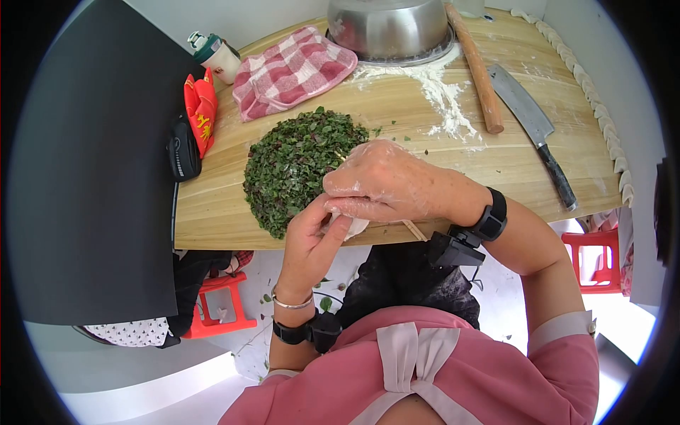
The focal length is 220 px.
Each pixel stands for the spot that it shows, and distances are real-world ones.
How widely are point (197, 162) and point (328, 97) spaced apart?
0.33 m

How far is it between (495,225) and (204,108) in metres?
0.52

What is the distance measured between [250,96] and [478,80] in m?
0.45

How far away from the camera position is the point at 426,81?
308 mm

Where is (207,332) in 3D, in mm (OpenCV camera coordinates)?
(-627, 569, 783)

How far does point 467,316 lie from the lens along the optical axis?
0.37 meters

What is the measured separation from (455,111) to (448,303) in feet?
1.16

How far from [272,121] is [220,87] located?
0.28 metres

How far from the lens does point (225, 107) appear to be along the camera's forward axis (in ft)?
1.48

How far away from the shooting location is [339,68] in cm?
34.9

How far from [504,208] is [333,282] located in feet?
3.11

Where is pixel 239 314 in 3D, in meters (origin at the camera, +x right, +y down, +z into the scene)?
(-0.565, 0.575, 1.050)

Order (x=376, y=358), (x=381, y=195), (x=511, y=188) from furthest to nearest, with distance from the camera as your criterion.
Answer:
1. (x=511, y=188)
2. (x=376, y=358)
3. (x=381, y=195)

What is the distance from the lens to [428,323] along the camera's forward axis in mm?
321

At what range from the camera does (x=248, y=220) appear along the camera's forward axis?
366 mm

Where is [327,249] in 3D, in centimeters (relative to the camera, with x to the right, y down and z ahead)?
(-1.2, 3.9, 22.7)

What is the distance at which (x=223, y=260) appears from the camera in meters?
0.92

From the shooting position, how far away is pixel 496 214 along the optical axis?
0.18m

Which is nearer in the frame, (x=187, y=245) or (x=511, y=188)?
(x=511, y=188)

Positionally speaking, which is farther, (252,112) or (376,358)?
(252,112)

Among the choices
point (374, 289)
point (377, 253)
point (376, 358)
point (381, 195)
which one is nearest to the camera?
point (381, 195)

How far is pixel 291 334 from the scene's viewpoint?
27.0cm

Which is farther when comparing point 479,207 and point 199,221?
point 199,221
